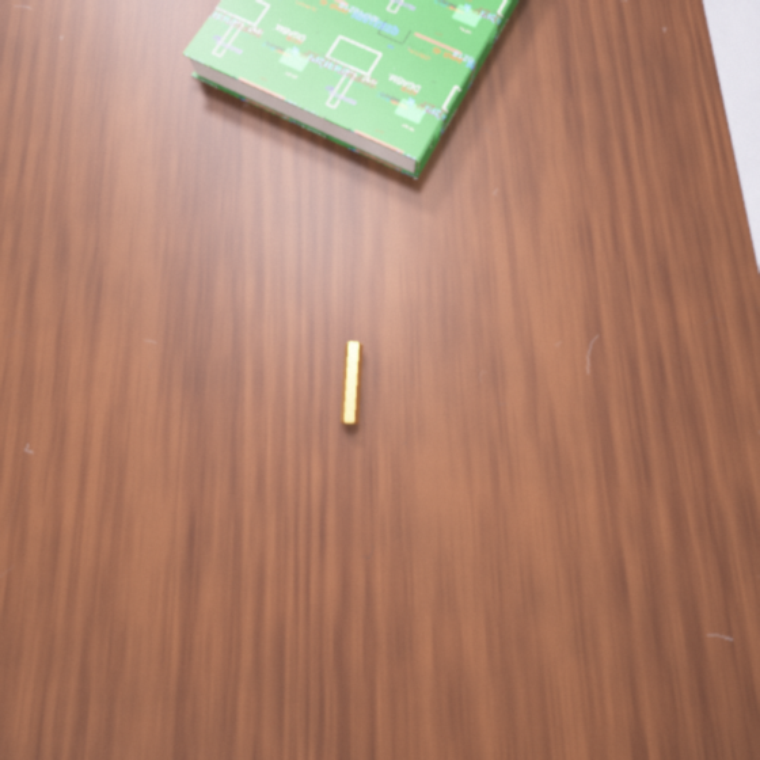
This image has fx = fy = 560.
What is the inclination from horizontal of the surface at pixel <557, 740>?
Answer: 0°
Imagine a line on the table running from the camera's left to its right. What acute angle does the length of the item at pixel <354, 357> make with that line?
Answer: 87°
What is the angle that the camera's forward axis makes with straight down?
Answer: 14°
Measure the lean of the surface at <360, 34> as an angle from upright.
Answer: 90°
